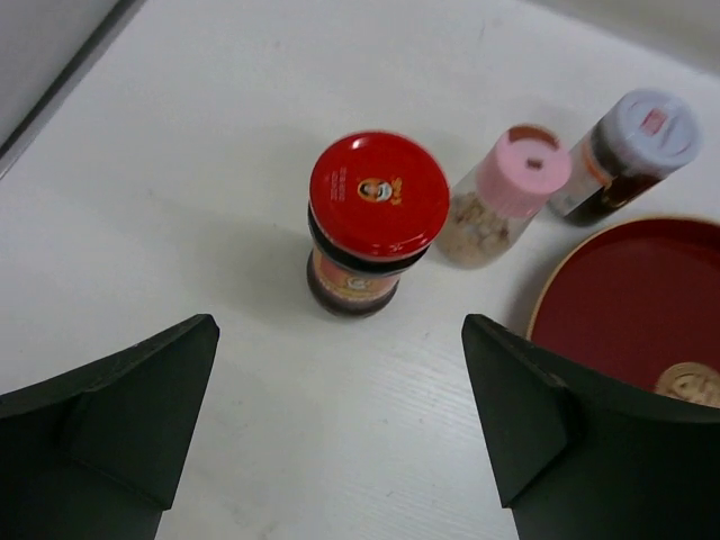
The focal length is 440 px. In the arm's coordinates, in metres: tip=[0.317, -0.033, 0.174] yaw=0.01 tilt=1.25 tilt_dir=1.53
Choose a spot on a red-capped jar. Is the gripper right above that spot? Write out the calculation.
Red-capped jar: at (378, 188)
Going straight down, the gripper lands at: (310, 384)
Gap right in the picture ~ 0.022 m
Gap up in the picture ~ 0.073 m
Picture right, in the arm's axes = (cos(yaw), sin(yaw)) = (cos(0.01), sin(0.01)) = (1.000, 0.010)
Picture up, in the arm's axes = (-sin(yaw), cos(yaw)) = (-0.010, 1.000)
Move = gap right * picture right + gap up * picture up = 0.022 * (1.000, 0.010) + 0.073 * (-0.010, 1.000) = (0.021, 0.073) m
Goal = tip + move = (0.317, -0.033) + (0.021, 0.073) = (0.338, 0.040) m
Distance to move = sqrt(0.021**2 + 0.073**2) = 0.076 m
Lined up (within 0.02 m)? 0.076 >= 0.02, so no
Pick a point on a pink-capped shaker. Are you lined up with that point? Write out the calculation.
Pink-capped shaker: at (525, 168)
Going straight down, the gripper lands at: (310, 384)
Gap right in the picture ~ 0.113 m
Gap up in the picture ~ 0.109 m
Picture right, in the arm's axes = (cos(yaw), sin(yaw)) = (cos(0.01), sin(0.01)) = (1.000, 0.010)
Picture up, in the arm's axes = (-sin(yaw), cos(yaw)) = (-0.010, 1.000)
Move = gap right * picture right + gap up * picture up = 0.113 * (1.000, 0.010) + 0.109 * (-0.010, 1.000) = (0.112, 0.110) m
Goal = tip + move = (0.317, -0.033) + (0.112, 0.110) = (0.429, 0.077) m
Distance to move = sqrt(0.112**2 + 0.110**2) = 0.157 m
Lined up (within 0.02 m)? 0.157 >= 0.02, so no
